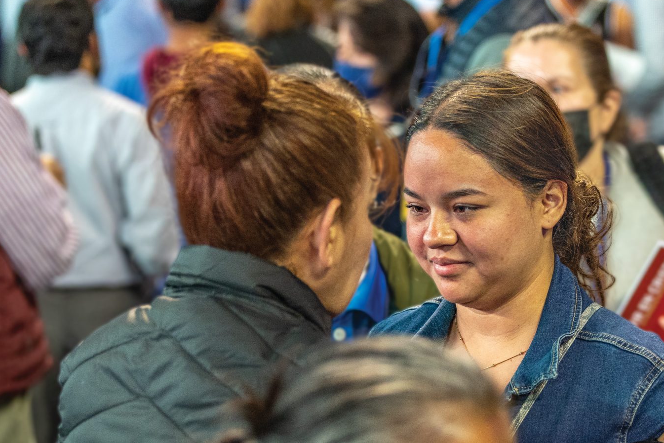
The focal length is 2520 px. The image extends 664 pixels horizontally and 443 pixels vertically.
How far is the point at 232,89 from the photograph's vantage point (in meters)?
3.66

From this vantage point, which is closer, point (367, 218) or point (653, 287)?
point (367, 218)

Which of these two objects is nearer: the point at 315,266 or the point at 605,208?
the point at 315,266

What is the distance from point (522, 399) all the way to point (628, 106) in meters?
9.16

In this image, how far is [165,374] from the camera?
3371mm

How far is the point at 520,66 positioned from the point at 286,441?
4276 mm

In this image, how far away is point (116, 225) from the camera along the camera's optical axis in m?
7.88

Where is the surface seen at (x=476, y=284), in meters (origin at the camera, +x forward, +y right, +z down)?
(3.93, 0.23, 0.10)

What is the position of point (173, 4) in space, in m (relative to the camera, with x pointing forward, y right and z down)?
(9.41, -0.59, -0.81)

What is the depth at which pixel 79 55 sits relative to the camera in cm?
772

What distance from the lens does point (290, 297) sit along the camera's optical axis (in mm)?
3595

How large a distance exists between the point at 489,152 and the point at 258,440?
1562mm

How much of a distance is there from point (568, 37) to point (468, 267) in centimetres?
266

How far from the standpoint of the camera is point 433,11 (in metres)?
13.2

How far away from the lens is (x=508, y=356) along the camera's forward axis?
3.96 meters

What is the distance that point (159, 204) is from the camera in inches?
308

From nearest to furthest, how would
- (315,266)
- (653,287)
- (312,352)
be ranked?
(312,352), (315,266), (653,287)

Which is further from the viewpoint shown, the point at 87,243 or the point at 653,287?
the point at 87,243

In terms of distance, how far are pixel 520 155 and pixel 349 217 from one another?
302mm

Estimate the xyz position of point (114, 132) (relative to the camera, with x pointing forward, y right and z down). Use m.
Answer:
(7.73, -0.66, -0.27)

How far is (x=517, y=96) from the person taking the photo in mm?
4053

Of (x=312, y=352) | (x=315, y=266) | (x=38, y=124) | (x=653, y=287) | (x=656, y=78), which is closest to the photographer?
(x=312, y=352)

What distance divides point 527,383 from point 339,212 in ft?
1.28
